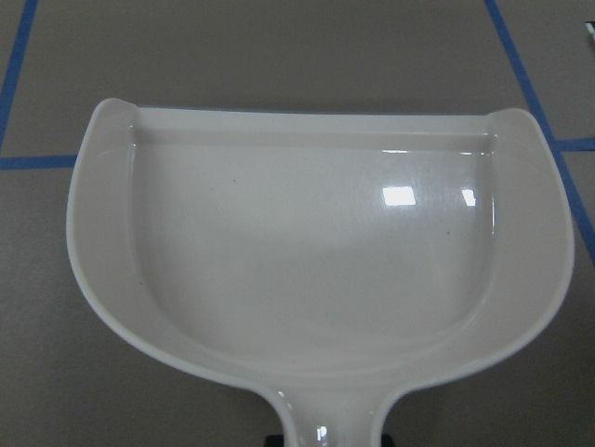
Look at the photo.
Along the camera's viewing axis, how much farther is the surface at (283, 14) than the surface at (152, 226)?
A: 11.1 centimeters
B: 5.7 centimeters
A: 11.1 centimeters

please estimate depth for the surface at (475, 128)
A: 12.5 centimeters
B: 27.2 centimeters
B: 27.2 centimeters

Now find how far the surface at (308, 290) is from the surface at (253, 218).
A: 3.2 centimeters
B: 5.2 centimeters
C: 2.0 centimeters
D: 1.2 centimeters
B: 5.2 centimeters

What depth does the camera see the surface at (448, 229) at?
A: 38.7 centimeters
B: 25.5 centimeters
B: 25.5 centimeters

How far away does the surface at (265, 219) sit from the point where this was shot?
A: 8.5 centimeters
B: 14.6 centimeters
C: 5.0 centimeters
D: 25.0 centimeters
D: 25.0 centimeters

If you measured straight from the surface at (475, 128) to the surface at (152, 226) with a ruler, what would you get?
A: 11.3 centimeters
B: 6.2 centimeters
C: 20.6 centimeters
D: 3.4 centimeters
C: 20.6 centimeters

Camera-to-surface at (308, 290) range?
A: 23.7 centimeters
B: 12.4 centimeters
A: 23.7 centimeters

